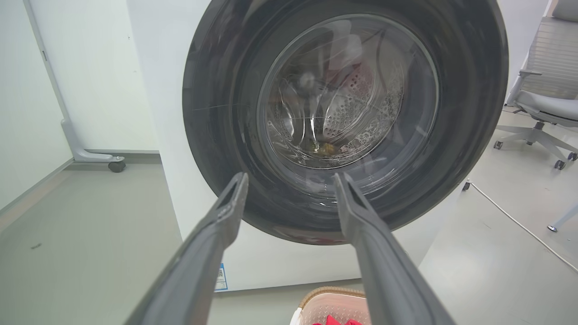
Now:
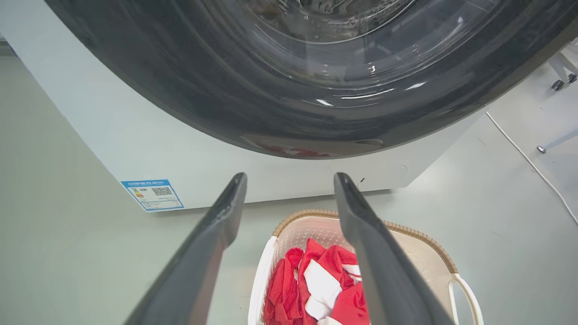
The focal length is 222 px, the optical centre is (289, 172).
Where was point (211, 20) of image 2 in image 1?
[264, 169]
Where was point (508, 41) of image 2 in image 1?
[437, 166]
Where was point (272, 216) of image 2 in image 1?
[296, 299]
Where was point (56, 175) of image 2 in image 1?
[132, 260]
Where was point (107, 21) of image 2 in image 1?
[216, 174]
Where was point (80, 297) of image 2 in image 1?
out of view
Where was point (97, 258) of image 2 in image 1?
out of view
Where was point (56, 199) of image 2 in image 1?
[130, 279]
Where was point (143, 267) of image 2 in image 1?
out of view
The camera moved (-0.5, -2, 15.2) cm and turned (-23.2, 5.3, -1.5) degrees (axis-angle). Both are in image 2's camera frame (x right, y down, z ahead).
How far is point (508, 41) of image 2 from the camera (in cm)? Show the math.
Same point in image 1: (437, 166)
Lens distortion: too large to triangulate
Depth: about 22.0 cm
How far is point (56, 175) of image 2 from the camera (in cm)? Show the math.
Same point in image 1: (132, 260)
Lens distortion: too large to triangulate
Depth: about 41.9 cm
